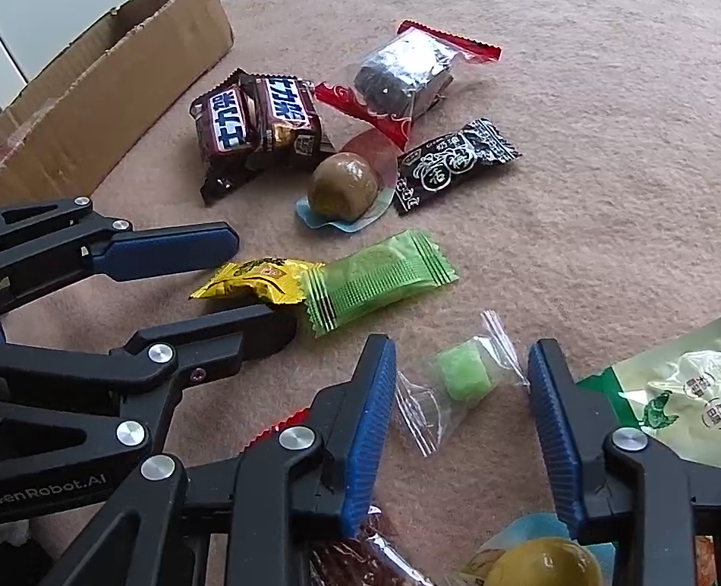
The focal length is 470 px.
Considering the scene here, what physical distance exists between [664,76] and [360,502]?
0.210 metres

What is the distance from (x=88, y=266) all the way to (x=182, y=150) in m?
0.113

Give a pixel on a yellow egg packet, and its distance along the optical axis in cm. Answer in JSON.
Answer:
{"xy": [542, 580], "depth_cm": 8.0}

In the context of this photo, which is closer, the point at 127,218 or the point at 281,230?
the point at 281,230

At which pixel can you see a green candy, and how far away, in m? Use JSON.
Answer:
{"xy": [466, 370], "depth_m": 0.123}

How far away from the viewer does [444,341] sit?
5.31 inches

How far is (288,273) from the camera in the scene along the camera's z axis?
156mm

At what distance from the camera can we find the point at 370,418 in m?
0.094

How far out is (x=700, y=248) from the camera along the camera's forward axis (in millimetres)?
120

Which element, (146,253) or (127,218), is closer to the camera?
(146,253)

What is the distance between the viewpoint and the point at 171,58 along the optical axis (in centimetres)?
27.1

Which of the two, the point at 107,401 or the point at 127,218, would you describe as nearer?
the point at 107,401

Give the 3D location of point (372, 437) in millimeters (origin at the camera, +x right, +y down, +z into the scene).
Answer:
(2, 30, 95)

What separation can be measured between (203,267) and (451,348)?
105mm

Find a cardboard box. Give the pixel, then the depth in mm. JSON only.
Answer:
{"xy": [98, 93], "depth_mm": 233}

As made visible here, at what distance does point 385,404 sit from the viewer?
4.26 inches

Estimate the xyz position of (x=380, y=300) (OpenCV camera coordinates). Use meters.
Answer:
(0.006, 0.002, 0.146)

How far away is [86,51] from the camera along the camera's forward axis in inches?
13.45

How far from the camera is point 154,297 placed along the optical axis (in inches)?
7.33

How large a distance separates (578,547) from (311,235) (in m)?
0.136
